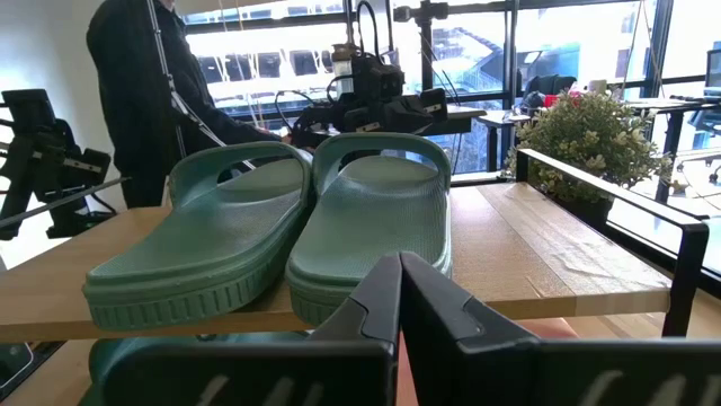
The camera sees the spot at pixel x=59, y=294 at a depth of 24.3 centimetres.
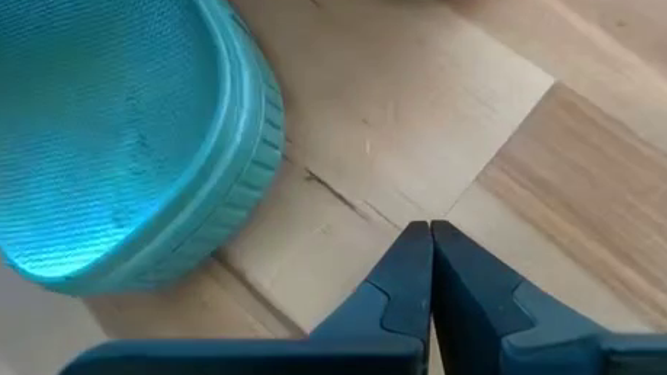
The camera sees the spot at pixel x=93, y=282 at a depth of 11.0 centimetres.
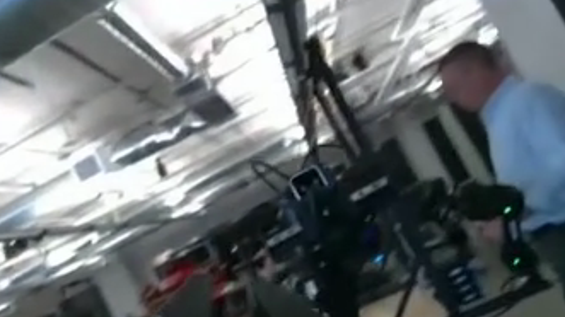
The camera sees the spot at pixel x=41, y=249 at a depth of 458.9 centimetres.
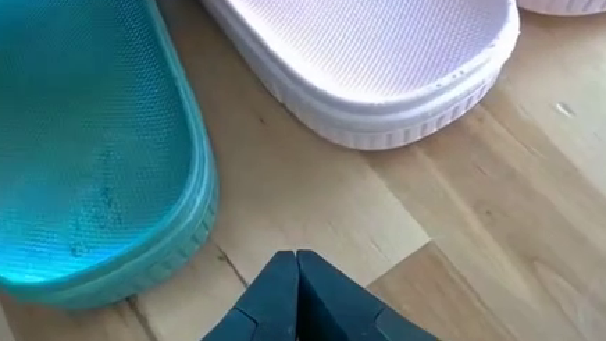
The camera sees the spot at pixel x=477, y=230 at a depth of 14.7 centimetres.
